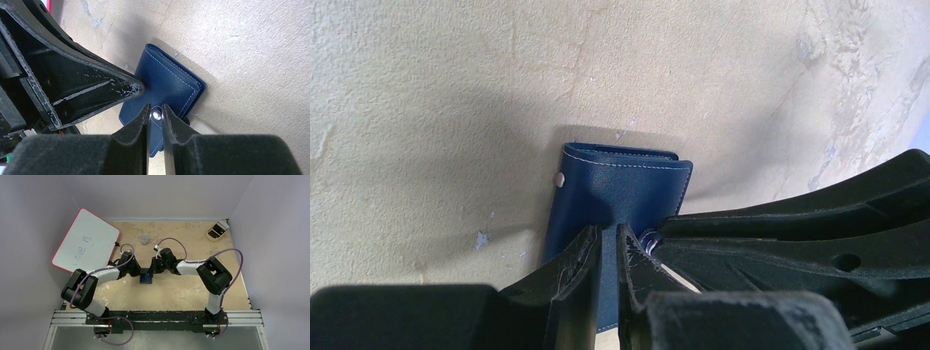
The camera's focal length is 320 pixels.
Input: Give the depth of the table seen at column 420, row 88 relative to the camera. [cm] Answer in a sentence.
Output: The table seen at column 420, row 88 appears at a camera distance of 10.0 cm.
Input: I'd like the distance from the camera to pixel column 500, row 121. [cm] Answer in a sentence.
Output: In this image, the depth of pixel column 500, row 121 is roughly 12.0 cm.
Input: depth check: pixel column 398, row 232 vs the card holder seen at column 624, row 191, which is farther
Answer in a sentence.
Output: From the camera's viewpoint, the farther of pixel column 398, row 232 and the card holder seen at column 624, row 191 is the card holder seen at column 624, row 191.
Input: Estimate depth: pixel column 812, row 197. [cm] Use a full sentence.
Output: The distance between the camera and pixel column 812, row 197 comes out to 15.0 cm.
Input: Which one's nearer, the pale snap stud seen at column 560, row 177 or pixel column 671, row 218? Answer in a sentence.
Output: Of the pale snap stud seen at column 560, row 177 and pixel column 671, row 218, the lower depth value goes to the pale snap stud seen at column 560, row 177.
